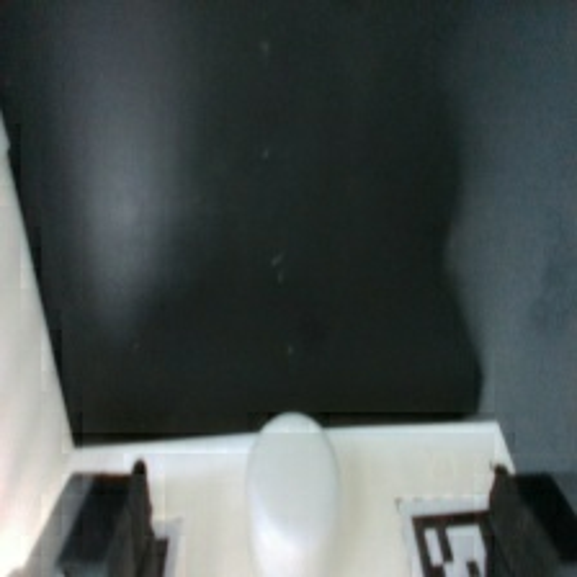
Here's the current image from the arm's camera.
What's the length of the vector from the surface at (294, 70) to the black worktop @ (258, 207) in m? -> 0.019 meters
Is the black worktop @ (258, 207) less than 0.2 meters from the camera? -> yes
How far does the camera sit from the surface at (562, 81) in m? -> 0.086 meters
Report the depth value at the surface at (294, 70). Answer in m. -> 0.082 meters
Could you work out the distance between the surface at (173, 73) and the surface at (83, 331) in m? -> 0.044 meters
